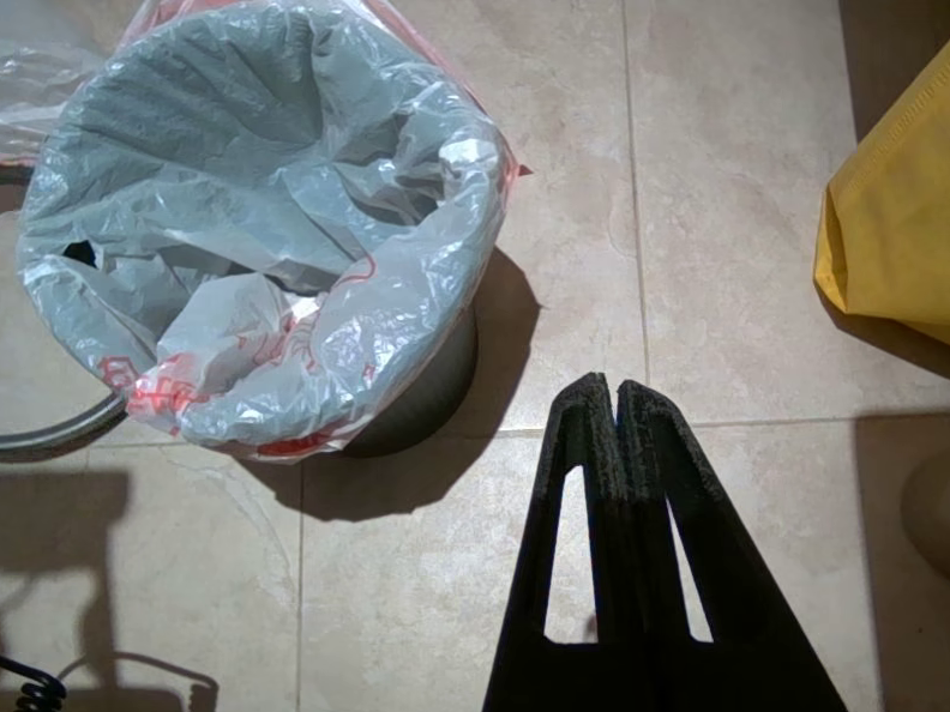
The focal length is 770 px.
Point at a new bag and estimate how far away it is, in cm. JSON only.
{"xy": [263, 239], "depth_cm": 54.9}
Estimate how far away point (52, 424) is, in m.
0.68
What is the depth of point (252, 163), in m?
0.54
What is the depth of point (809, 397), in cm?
67.8
